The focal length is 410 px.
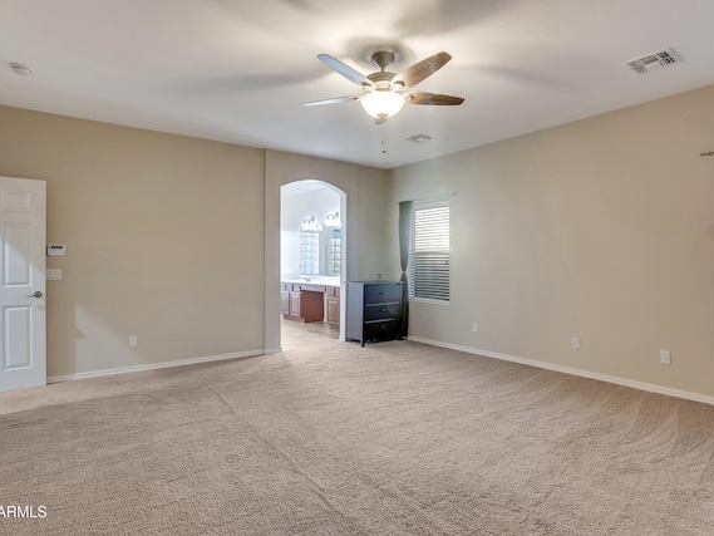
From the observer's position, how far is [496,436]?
3.05m

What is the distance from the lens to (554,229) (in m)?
4.88

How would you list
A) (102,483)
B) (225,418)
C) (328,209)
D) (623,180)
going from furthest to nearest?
(328,209) > (623,180) > (225,418) > (102,483)

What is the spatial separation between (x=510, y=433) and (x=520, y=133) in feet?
12.1

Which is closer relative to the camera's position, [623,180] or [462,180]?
[623,180]

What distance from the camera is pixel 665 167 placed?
3986mm

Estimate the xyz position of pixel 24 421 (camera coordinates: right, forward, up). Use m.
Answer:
(-2.70, 3.34, -1.24)

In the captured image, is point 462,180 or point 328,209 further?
point 328,209

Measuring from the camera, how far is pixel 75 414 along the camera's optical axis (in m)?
3.47

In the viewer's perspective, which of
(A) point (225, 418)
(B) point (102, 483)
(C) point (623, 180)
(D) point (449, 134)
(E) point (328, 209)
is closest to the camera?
(B) point (102, 483)

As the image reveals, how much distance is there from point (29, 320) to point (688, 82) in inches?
263

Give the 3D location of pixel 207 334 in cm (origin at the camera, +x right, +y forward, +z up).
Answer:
(-196, 540, -87)

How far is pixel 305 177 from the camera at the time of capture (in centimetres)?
618

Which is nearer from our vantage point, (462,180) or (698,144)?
(698,144)

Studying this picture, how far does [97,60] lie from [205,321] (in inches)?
124

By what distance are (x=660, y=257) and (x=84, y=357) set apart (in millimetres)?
6157

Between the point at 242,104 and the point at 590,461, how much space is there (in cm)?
424

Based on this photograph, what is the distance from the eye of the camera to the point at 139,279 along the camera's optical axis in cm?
493

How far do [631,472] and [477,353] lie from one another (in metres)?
3.18

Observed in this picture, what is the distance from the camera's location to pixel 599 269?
4.48m

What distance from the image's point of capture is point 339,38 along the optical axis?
2956 mm

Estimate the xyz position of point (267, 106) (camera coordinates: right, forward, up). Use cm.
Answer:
(-91, 420, 166)

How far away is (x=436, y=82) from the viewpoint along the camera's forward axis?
3.66m
